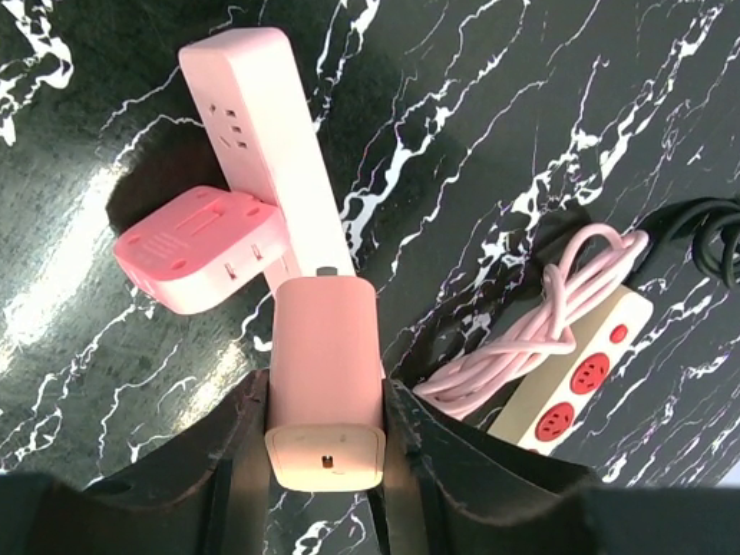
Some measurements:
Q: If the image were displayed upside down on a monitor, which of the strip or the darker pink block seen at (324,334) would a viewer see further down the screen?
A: The strip
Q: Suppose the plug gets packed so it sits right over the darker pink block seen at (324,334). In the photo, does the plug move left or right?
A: Right
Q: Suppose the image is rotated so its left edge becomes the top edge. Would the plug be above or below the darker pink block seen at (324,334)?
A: Above
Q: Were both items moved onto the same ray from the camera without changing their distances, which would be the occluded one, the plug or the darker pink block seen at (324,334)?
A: The plug
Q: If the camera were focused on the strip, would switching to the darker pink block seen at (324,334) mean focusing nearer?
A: Yes
